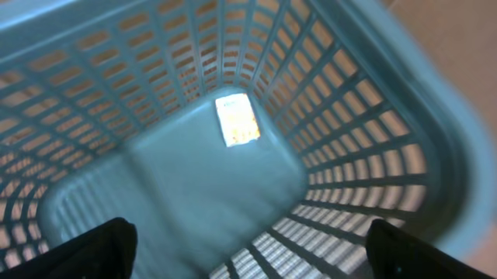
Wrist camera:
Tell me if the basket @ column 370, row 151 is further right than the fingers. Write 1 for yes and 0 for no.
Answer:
1
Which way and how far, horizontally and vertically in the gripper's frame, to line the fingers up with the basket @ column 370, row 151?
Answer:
right by 12.3 centimetres / down by 5.0 centimetres
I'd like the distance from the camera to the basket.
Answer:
25.5 centimetres
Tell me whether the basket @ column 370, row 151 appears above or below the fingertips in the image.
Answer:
above
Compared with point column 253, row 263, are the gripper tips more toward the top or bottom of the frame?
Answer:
top
